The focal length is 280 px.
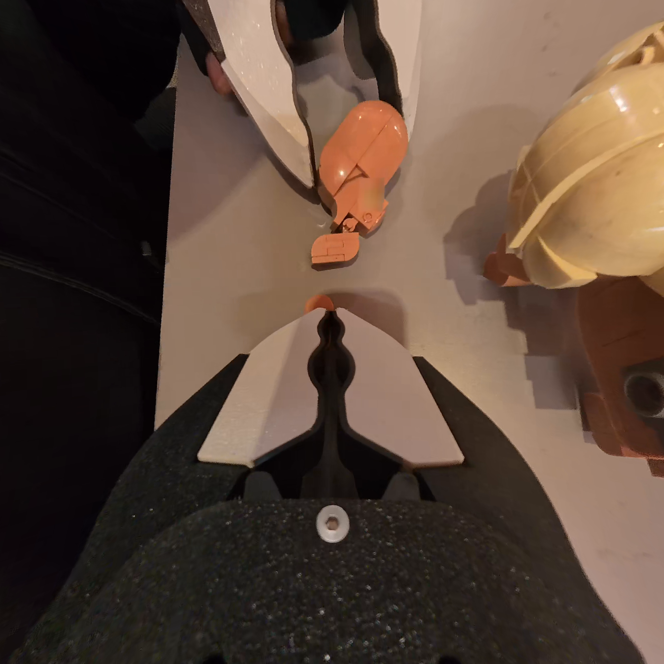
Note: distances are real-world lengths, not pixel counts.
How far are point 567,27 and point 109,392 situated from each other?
0.30m

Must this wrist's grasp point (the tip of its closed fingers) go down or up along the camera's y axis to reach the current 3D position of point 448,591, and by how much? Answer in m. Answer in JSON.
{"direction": "down", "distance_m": 0.049}

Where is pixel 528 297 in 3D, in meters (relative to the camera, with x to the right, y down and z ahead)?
(0.093, -0.016, 0.131)

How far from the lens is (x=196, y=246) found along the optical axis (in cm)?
17.4

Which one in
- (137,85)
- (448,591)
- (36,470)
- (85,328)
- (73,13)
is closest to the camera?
(448,591)

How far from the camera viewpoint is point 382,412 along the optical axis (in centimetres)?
7.6

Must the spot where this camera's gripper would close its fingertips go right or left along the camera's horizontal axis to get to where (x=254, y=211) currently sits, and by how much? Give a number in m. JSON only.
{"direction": "left", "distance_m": 0.047}

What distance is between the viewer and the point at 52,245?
0.13m

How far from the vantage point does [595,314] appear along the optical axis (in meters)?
0.09

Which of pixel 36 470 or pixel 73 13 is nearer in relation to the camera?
pixel 36 470

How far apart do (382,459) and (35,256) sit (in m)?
0.17

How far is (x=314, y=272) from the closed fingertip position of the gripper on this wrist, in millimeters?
28

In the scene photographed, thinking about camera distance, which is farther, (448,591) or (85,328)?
(85,328)

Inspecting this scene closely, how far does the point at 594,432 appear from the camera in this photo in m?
0.11

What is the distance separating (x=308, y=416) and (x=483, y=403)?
3.74 inches

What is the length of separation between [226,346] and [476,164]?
0.17m

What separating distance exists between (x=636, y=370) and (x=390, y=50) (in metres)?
0.15

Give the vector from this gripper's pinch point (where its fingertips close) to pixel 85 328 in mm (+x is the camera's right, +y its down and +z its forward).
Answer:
(-122, 8, -6)

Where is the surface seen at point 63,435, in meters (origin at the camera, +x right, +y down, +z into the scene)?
(-0.121, 0.046, 0.125)

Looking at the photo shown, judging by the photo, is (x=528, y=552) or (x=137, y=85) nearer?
(x=528, y=552)

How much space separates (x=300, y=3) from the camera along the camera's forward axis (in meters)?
0.14

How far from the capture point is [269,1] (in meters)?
0.10

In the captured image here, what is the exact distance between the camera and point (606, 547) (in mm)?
113

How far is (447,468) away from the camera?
0.06 m

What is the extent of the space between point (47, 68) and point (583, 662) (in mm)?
278

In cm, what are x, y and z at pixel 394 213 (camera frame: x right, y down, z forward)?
(3.4, -6.4, 15.1)

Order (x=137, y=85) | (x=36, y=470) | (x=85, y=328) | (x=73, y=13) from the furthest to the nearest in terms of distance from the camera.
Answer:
(x=137, y=85), (x=73, y=13), (x=85, y=328), (x=36, y=470)
